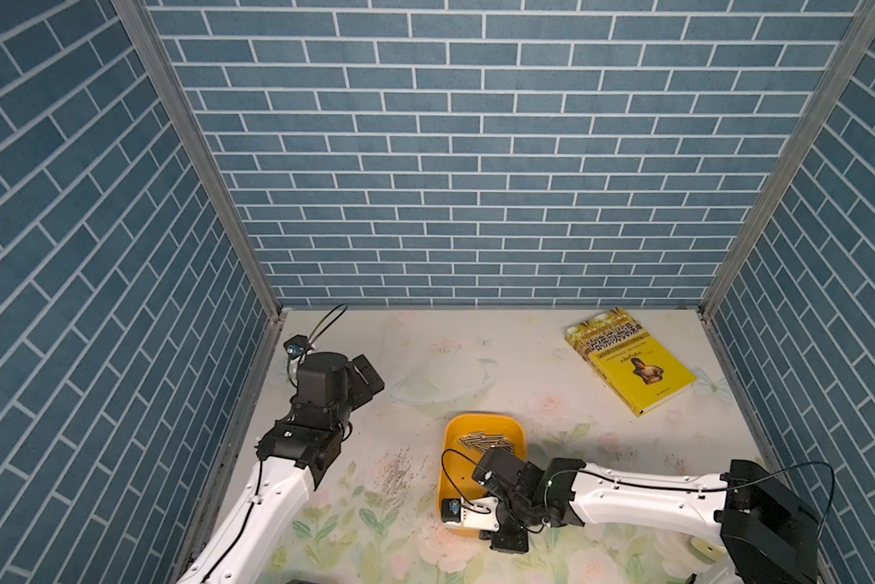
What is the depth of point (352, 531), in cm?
86.1
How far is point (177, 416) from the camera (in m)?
0.87
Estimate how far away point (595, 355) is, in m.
1.09
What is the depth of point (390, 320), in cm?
121.8
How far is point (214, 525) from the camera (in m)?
0.87
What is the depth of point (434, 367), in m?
1.11
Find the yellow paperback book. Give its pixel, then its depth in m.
(646, 376), 1.054 m
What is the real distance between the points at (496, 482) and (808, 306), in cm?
73.5
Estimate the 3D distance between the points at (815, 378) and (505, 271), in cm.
70.3
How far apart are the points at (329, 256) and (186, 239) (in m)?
0.32
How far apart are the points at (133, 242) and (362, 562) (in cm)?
67.1
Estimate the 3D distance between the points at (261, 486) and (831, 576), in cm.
101.3
